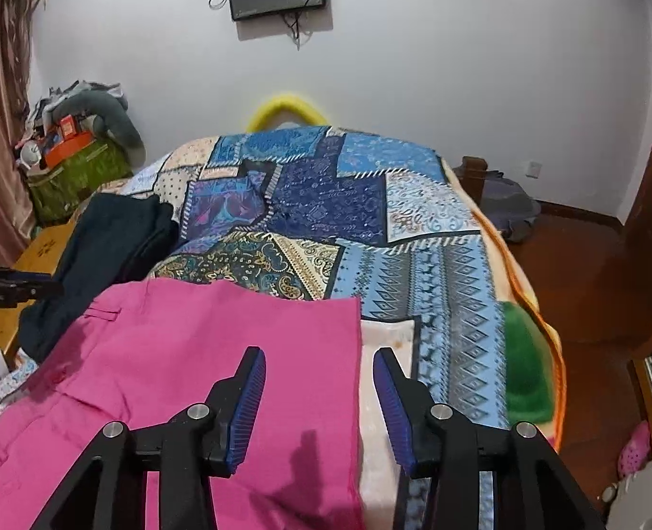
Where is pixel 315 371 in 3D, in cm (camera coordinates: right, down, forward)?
(-0.8, 8.8, 23.2)

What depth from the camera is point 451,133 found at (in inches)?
47.01

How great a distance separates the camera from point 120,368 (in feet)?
0.673

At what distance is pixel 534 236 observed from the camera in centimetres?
120.3

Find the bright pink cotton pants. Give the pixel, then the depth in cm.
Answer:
(173, 364), 21.7 cm

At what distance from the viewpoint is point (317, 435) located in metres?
0.185

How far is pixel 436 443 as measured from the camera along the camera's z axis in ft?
0.209

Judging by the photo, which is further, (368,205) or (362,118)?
(362,118)

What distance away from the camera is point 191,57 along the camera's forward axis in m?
1.035

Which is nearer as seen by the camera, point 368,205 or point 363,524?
point 363,524

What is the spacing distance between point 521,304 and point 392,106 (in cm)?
116.9

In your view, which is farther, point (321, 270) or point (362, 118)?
point (362, 118)

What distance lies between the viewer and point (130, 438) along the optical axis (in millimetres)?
59

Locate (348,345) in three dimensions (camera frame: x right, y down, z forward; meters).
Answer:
(0.020, 0.070, 0.251)

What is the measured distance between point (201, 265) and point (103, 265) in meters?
0.168

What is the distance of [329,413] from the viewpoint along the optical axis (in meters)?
0.202

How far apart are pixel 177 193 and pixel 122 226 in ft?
0.624

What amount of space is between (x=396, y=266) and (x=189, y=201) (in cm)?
42.9
